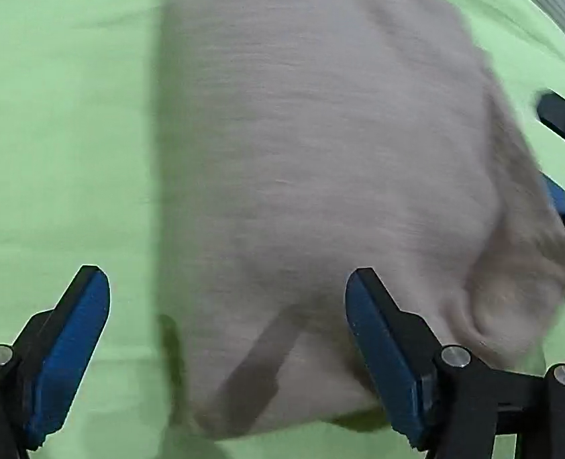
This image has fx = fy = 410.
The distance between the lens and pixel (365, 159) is 0.156 metres.
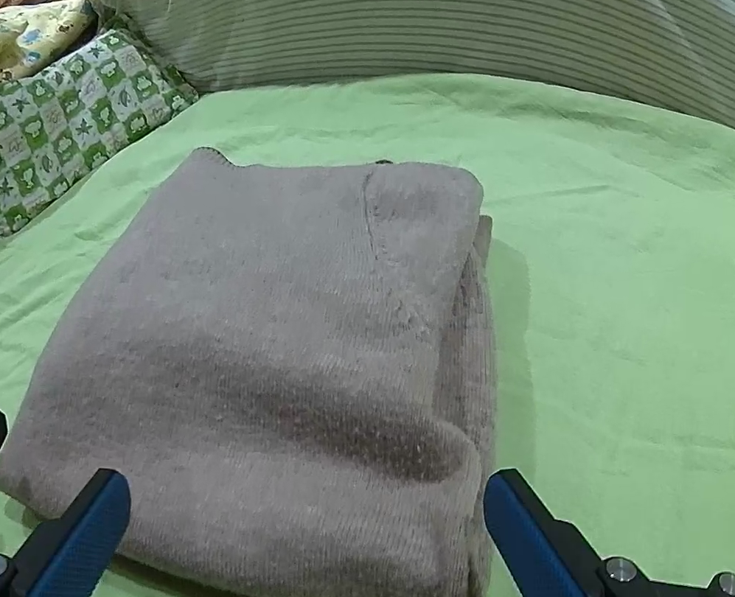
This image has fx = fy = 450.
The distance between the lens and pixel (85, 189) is 0.475 metres.
